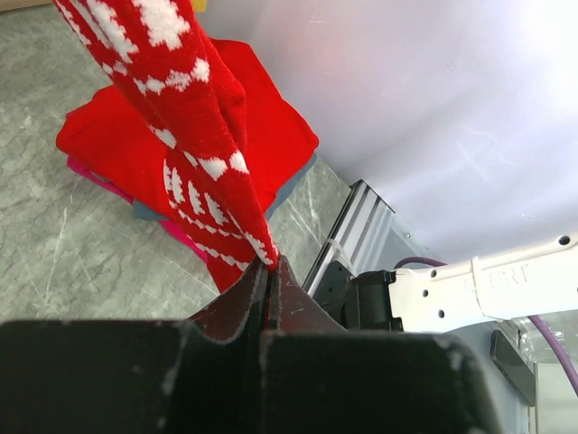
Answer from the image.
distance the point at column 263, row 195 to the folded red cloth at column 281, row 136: 11 cm
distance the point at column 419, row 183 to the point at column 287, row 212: 25 cm
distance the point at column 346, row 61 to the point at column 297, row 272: 31 cm
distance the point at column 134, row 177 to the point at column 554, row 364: 92 cm
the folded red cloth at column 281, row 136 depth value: 49 cm
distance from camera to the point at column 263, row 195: 43 cm
